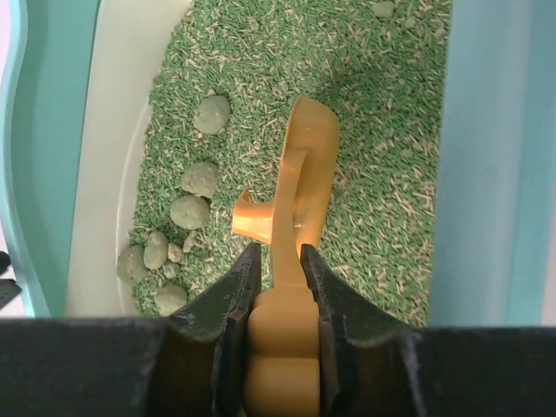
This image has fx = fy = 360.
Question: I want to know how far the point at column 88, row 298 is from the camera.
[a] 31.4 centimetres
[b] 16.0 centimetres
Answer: [a] 31.4 centimetres

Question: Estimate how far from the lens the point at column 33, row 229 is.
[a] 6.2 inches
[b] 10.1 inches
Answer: [b] 10.1 inches

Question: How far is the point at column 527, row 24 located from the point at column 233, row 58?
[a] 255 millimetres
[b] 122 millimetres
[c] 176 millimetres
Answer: [a] 255 millimetres

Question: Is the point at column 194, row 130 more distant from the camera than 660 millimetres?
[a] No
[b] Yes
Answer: [a] No

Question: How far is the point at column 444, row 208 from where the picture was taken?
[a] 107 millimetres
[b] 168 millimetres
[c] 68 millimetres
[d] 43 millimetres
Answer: [a] 107 millimetres

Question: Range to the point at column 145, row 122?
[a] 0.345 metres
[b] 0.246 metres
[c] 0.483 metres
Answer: [a] 0.345 metres

